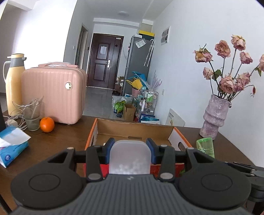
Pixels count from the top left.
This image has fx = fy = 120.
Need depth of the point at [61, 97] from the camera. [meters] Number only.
0.429

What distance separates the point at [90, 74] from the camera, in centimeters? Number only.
447.7

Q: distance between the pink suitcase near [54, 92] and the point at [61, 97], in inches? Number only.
1.4

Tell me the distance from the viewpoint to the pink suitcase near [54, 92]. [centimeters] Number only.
41.6

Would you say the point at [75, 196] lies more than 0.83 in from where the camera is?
Yes.

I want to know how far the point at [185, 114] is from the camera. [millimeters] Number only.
1249

